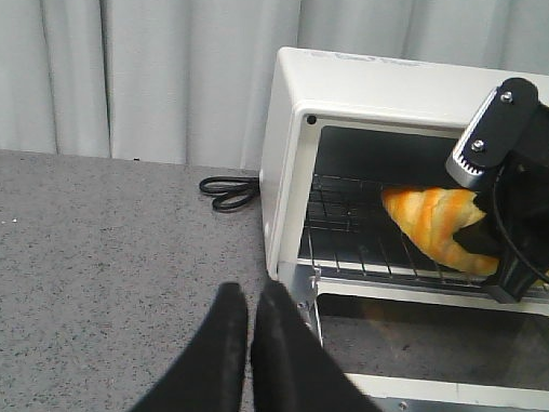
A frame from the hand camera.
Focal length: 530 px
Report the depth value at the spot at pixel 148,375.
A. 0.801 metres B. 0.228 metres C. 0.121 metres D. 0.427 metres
D
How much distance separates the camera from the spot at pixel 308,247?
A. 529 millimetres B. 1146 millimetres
A
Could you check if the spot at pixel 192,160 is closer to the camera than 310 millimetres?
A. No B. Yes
A
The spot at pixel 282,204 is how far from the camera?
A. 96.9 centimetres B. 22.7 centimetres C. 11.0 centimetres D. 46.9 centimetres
D
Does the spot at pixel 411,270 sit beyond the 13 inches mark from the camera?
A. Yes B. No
A
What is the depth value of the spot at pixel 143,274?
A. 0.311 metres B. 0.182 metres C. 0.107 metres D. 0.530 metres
D
